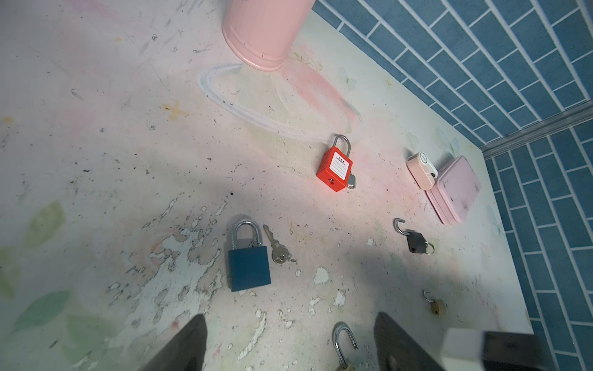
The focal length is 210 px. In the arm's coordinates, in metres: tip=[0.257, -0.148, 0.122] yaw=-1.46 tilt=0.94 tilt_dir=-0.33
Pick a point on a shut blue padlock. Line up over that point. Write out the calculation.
Shut blue padlock: pixel (249, 266)
Going straight down, the gripper lands at: (221, 305)
Gap right in the picture ≈ 0.018 m
Gap up in the picture ≈ 0.030 m
Picture right, in the arm's axes = (cos(yaw), sin(yaw)) = (cos(-1.46), sin(-1.46)) = (0.111, -0.994)
Picture up, in the arm's axes = (-sin(yaw), cos(yaw)) = (0.994, 0.111)
Move = gap right × picture right + gap up × picture up = 0.018 × (0.111, -0.994) + 0.030 × (0.994, 0.111) = (0.032, -0.015) m
Target = tip + move = (0.257, -0.148) + (0.032, -0.015) = (0.289, -0.163) m
Length of the move = √(0.032² + (-0.015)²) = 0.035 m
Lined up before moving (within 0.02 m)? 0.035 ≥ 0.02, so no
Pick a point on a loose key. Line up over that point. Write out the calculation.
Loose key: pixel (276, 249)
Going straight down, the gripper lands at: (221, 305)
Gap right in the picture ≈ 0.053 m
Gap up in the picture ≈ 0.048 m
Picture right, in the arm's axes = (cos(yaw), sin(yaw)) = (cos(-1.46), sin(-1.46)) = (0.111, -0.994)
Picture up, in the arm's axes = (-sin(yaw), cos(yaw)) = (0.994, 0.111)
Move = gap right × picture right + gap up × picture up = 0.053 × (0.111, -0.994) + 0.048 × (0.994, 0.111) = (0.054, -0.047) m
Target = tip + move = (0.257, -0.148) + (0.054, -0.047) = (0.311, -0.195) m
Length of the move = √(0.054² + (-0.047)²) = 0.072 m
Lined up before moving (within 0.02 m)? 0.072 ≥ 0.02, so no
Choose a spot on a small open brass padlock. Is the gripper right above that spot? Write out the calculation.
Small open brass padlock: pixel (435, 304)
Going straight down, the gripper lands at: (221, 305)
Gap right in the picture ≈ 0.324 m
Gap up in the picture ≈ -0.014 m
Picture right, in the arm's axes = (cos(yaw), sin(yaw)) = (cos(-1.46), sin(-1.46)) = (0.111, -0.994)
Picture up, in the arm's axes = (-sin(yaw), cos(yaw)) = (0.994, 0.111)
Move = gap right × picture right + gap up × picture up = 0.324 × (0.111, -0.994) + (-0.014) × (0.994, 0.111) = (0.022, -0.324) m
Target = tip + move = (0.257, -0.148) + (0.022, -0.324) = (0.279, -0.472) m
Length of the move = √(0.022² + (-0.324)²) = 0.325 m
Lined up (within 0.02 m)? 0.325 ≥ 0.02, so no
